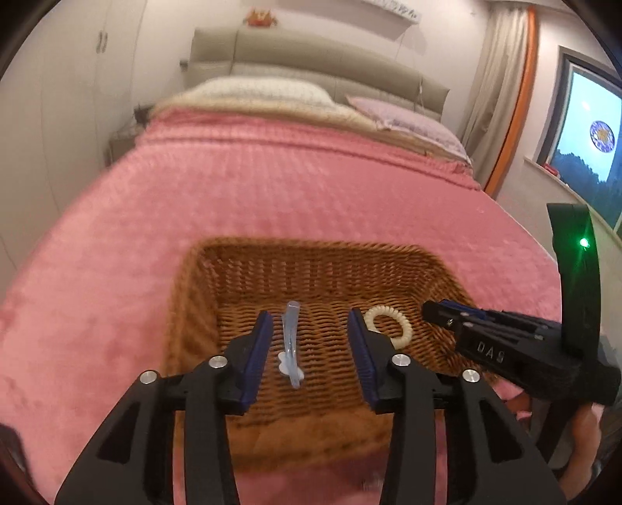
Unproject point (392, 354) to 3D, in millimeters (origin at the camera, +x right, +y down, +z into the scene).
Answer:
(32, 38, 84)

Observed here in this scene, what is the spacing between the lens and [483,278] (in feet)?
1.233

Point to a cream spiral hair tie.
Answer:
(389, 324)

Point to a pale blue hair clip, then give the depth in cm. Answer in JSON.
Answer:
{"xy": [290, 344], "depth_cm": 19.4}

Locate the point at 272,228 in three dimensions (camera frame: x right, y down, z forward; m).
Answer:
(-0.057, -0.043, 0.352)

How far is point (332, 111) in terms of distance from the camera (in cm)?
91.7

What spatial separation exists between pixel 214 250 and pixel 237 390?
0.163m

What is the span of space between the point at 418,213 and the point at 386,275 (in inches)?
12.96

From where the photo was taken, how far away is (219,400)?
6.2 centimetres

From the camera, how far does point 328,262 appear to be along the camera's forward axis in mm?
246

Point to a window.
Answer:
(591, 136)

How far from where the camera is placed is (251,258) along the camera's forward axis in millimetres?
224

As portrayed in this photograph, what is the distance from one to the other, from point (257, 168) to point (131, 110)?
157.8cm

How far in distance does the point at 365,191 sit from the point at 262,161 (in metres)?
0.271

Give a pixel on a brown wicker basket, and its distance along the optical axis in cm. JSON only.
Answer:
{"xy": [187, 311], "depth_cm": 15.2}

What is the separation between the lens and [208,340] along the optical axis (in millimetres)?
176

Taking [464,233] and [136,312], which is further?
[464,233]

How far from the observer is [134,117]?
3.792 ft

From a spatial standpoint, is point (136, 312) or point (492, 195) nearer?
point (136, 312)

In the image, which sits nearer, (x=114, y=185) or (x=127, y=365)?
(x=127, y=365)

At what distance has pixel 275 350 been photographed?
0.644 feet
